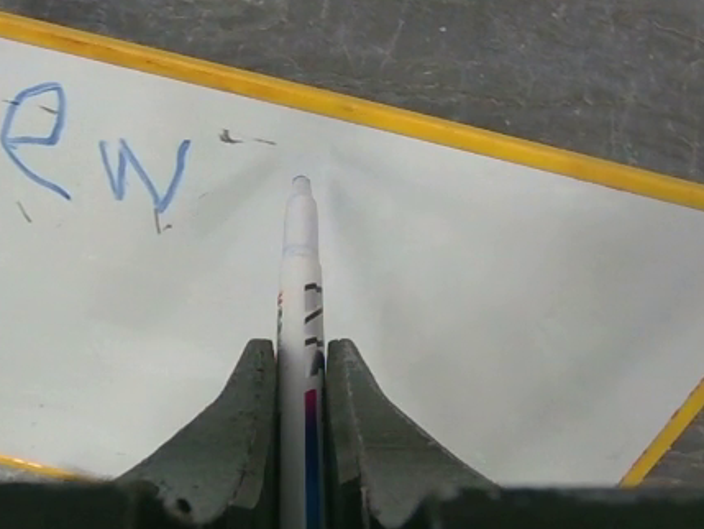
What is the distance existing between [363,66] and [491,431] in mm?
216

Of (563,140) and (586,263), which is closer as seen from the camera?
(586,263)

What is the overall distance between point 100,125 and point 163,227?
3.6 centimetres

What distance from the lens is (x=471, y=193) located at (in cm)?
19.6

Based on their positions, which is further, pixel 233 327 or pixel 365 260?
pixel 233 327

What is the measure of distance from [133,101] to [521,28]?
26.7cm

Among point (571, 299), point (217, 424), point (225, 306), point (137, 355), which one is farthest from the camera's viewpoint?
point (137, 355)

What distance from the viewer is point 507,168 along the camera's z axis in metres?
0.19

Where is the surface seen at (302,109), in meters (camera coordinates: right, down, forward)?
(-0.013, -0.041, 0.190)

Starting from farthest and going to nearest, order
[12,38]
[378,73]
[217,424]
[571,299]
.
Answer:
[378,73]
[571,299]
[12,38]
[217,424]

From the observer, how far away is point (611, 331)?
0.22m

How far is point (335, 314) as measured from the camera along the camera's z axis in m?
0.23

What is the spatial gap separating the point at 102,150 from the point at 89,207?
0.074 feet

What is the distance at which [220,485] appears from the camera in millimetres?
74

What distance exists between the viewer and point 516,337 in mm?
224

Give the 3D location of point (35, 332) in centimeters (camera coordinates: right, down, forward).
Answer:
(-11.7, 2.5, 25.5)

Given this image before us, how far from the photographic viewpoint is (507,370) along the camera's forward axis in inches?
9.18

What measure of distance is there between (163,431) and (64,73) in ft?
0.49

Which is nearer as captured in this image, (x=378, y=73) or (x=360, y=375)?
(x=360, y=375)

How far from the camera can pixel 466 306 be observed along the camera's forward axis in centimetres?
21.9

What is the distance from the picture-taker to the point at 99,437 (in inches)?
11.37

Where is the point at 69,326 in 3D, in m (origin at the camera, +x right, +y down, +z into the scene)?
(-0.102, 0.022, 0.251)

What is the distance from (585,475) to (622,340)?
6.5 cm
